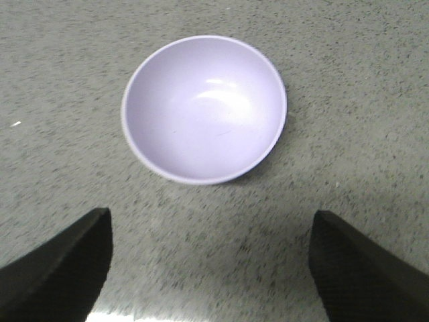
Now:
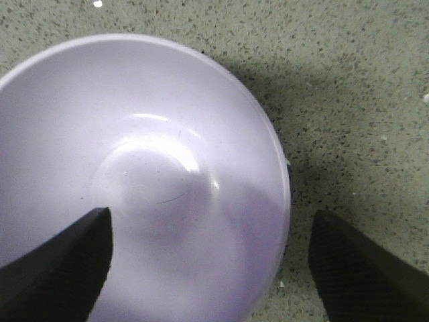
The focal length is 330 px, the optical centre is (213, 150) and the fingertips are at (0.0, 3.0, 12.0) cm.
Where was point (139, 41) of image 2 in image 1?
[215, 39]
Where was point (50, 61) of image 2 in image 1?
[169, 49]
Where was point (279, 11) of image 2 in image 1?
[285, 36]
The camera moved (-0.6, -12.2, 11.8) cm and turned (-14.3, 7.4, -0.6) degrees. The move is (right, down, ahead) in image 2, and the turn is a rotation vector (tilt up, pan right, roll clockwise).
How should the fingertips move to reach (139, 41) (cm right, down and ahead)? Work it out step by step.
In image 1: (215, 39)
Lens distortion: small
Corrected for the turn = (215, 39) rotated by (14.3, -7.4, 0.6) degrees = (171, -65)
Shift in y = -65 - 41 = -106 px
Pixels from centre = -65 - 150 = -215 px
Depth = (focal length * move down - pixels from centre * move ahead) / shift = (330 * (-12.2) - (-215) * 11.8) / (-106) = (-4026 - (-2537)) / (-106) = -1489 / (-106) = 14.0 cm
Right of the camera = (x - centre x) * depth / focal length = (139 - 213) * 14.0 / 330 = -3.1 cm
Down from the camera = (y - centre y) * depth / focal length = (41 - 150) * 14.0 / 330 = -4.6 cm
From the fingertips = (right, down, depth) - fingertips = (-3.1, -4.6, 14.0) - (0.0, 3.0, 12.0) = (-3.1, -7.6, 2.0) cm
Would the fingertips close on that exact spot? no
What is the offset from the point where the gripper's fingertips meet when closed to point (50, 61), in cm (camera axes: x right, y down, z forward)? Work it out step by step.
In image 1: (169, 49)
Lens distortion: small
Corrected for the turn = (169, 49) rotated by (14.3, -7.4, 0.6) degrees = (118, -56)
Shift in y = -56 - 61 = -117 px
Pixels from centre = -56 - 150 = -206 px
Depth = (focal length * move down - pixels from centre * move ahead) / shift = (330 * (-12.2) - (-206) * 11.8) / (-117) = (-4026 - (-2430.8)) / (-117) = -1595.2 / (-117) = 13.6 cm
Right of the camera = (x - centre x) * depth / focal length = (50 - 213) * 13.6 / 330 = -6.7 cm
Down from the camera = (y - centre y) * depth / focal length = (61 - 150) * 13.6 / 330 = -3.7 cm
From the fingertips = (right, down, depth) - fingertips = (-6.7, -3.7, 13.6) - (0.0, 3.0, 12.0) = (-6.7, -6.7, 1.6) cm
Would the fingertips close on that exact spot? no
